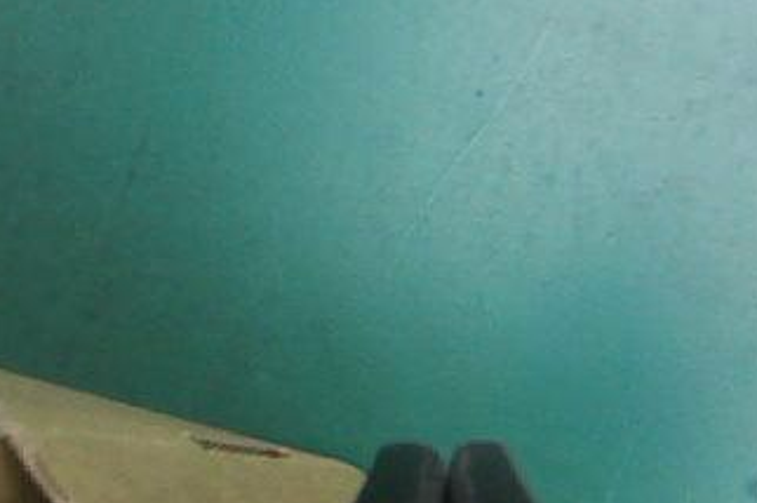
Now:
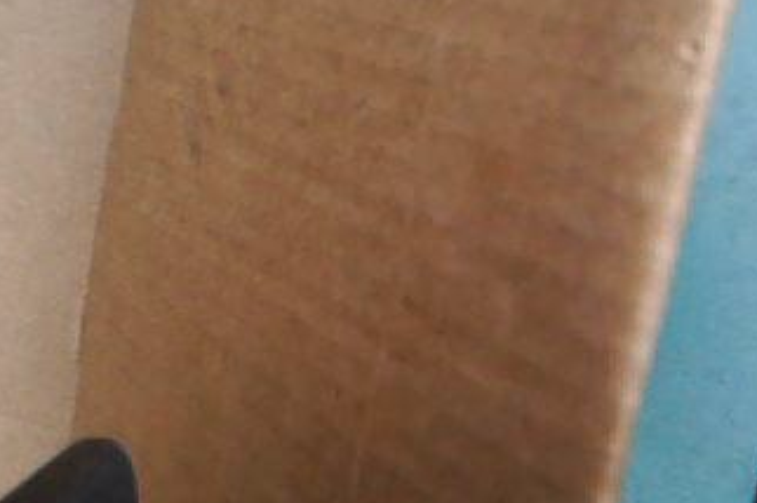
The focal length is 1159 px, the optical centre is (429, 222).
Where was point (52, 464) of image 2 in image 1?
on the gripper
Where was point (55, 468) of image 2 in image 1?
on the gripper
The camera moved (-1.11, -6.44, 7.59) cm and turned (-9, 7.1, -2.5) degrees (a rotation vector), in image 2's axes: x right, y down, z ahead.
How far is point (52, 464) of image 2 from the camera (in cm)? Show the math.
Match in image 1: it moves with the camera, so can't triangulate
Estimated depth: about 11.1 cm
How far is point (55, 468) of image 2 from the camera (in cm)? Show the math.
Match in image 1: it moves with the camera, so can't triangulate
Estimated depth: about 11.0 cm
